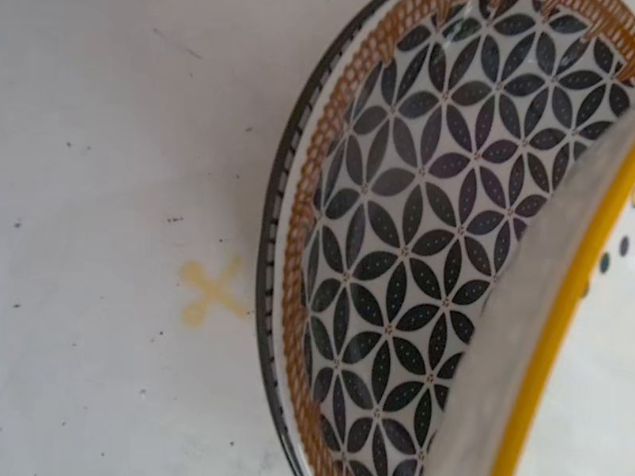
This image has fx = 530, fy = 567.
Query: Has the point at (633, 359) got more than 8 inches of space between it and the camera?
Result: No.
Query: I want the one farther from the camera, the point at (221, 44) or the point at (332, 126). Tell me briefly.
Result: The point at (221, 44) is farther.
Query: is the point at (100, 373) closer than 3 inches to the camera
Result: No.
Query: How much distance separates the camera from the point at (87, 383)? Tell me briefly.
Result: Somewhere near 6.2 inches.
